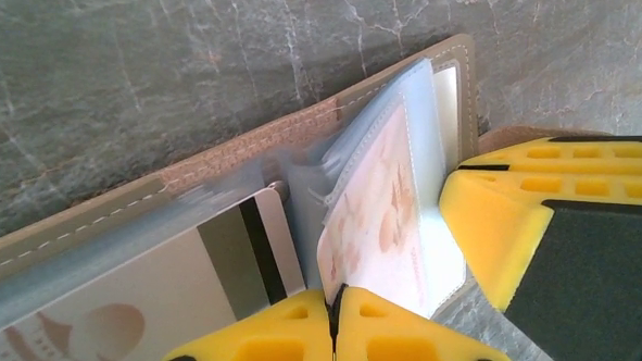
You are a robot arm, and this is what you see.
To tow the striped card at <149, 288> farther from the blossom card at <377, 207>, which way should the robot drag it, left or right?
left
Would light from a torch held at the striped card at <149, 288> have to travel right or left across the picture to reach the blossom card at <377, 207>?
right
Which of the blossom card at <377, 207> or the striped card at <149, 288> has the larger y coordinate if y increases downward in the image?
the striped card
